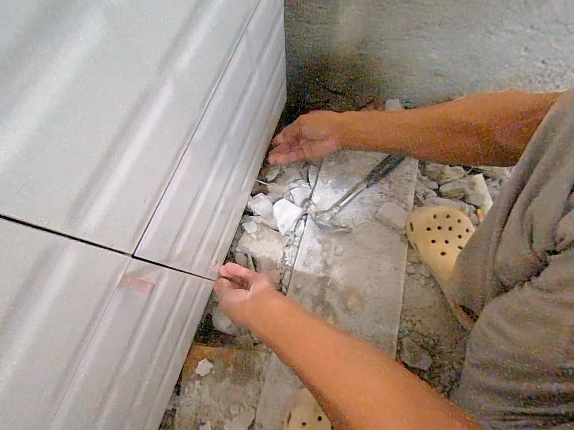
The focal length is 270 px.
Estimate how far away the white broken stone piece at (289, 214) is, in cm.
52.3
